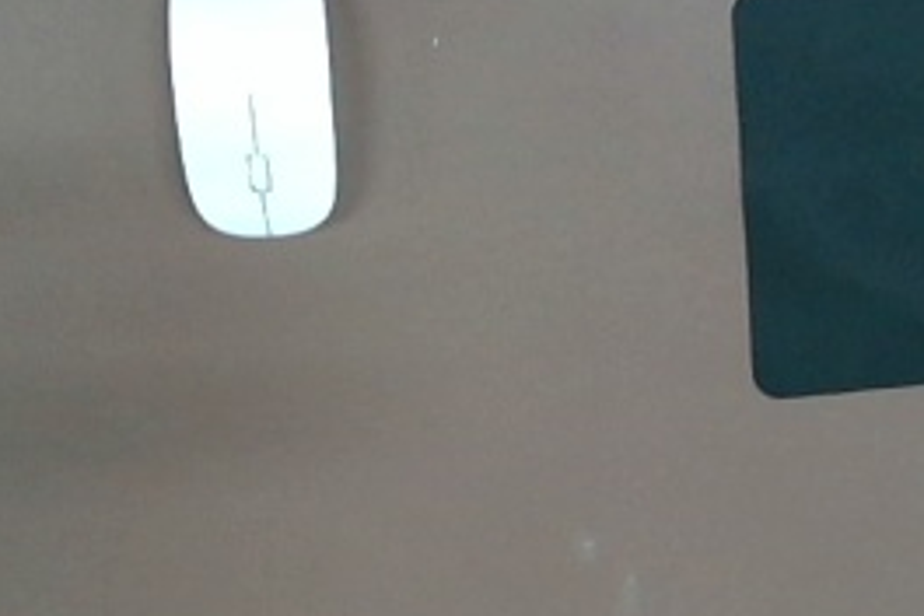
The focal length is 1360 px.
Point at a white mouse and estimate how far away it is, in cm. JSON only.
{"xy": [253, 68], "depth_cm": 50.7}
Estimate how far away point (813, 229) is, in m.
0.527
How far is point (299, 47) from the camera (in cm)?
50.5
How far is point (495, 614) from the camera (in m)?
0.559
